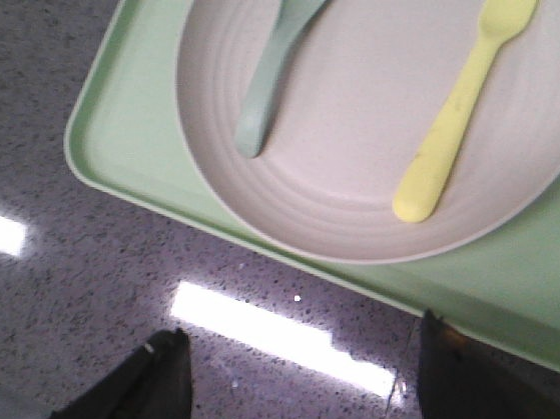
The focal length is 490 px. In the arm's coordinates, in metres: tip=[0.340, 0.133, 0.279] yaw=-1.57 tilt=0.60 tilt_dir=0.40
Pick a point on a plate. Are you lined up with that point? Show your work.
Plate: at (376, 67)
Spot straight below the gripper: (380, 337)
Offset right in the image ≈ 0.007 m
Offset up in the image ≈ 0.154 m
Image right, in the arm's axes = (cos(yaw), sin(yaw)) = (cos(-1.57), sin(-1.57)) = (0.001, -1.000)
Image up, in the arm's axes = (-sin(yaw), cos(yaw)) = (1.000, 0.001)
Move = offset right × image right + offset up × image up = 0.007 × (0.001, -1.000) + 0.154 × (1.000, 0.001) = (0.154, -0.007) m
New position = tip + move = (0.340, 0.133) + (0.154, -0.007) = (0.494, 0.126) m
Distance to move = √(0.154² + (-0.007)²) = 0.154 m
Lined up (within 0.02 m)? 0.154 ≥ 0.02, so no
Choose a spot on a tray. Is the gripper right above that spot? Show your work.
Tray: at (529, 289)
Spot straight below the gripper: (380, 337)
Offset right in the image ≈ 0.077 m
Offset up in the image ≈ 0.023 m
Image right, in the arm's axes = (cos(yaw), sin(yaw)) = (cos(-1.57), sin(-1.57)) = (0.001, -1.000)
Image up, in the arm's axes = (-sin(yaw), cos(yaw)) = (1.000, 0.001)
Move = offset right × image right + offset up × image up = 0.077 × (0.001, -1.000) + 0.023 × (1.000, 0.001) = (0.023, -0.077) m
New position = tip + move = (0.340, 0.133) + (0.023, -0.077) = (0.363, 0.056) m
Distance to move = √(0.023² + (-0.077)²) = 0.080 m
Lined up (within 0.02 m)? 0.080 ≥ 0.02, so no
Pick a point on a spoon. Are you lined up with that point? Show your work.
Spoon: at (505, 19)
Spot straight below the gripper: (380, 337)
Offset right in the image ≈ 0.077 m
Offset up in the image ≈ 0.167 m
Image right, in the arm's axes = (cos(yaw), sin(yaw)) = (cos(-1.57), sin(-1.57)) = (0.001, -1.000)
Image up, in the arm's axes = (-sin(yaw), cos(yaw)) = (1.000, 0.001)
Move = offset right × image right + offset up × image up = 0.077 × (0.001, -1.000) + 0.167 × (1.000, 0.001) = (0.167, -0.077) m
New position = tip + move = (0.340, 0.133) + (0.167, -0.077) = (0.507, 0.056) m
Distance to move = √(0.167² + (-0.077)²) = 0.184 m
Lined up (within 0.02 m)? 0.184 ≥ 0.02, so no
